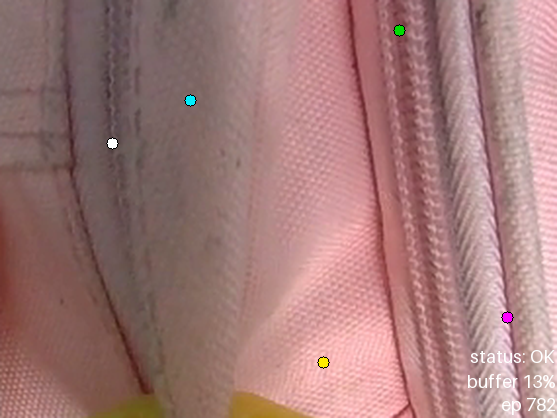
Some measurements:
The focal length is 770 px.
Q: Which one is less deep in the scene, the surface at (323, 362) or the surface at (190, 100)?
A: The surface at (190, 100)
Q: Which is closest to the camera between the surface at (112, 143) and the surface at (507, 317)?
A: The surface at (112, 143)
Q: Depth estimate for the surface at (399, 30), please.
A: About 89mm
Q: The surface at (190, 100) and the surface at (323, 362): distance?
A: About 42mm
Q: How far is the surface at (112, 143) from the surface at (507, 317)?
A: About 54mm
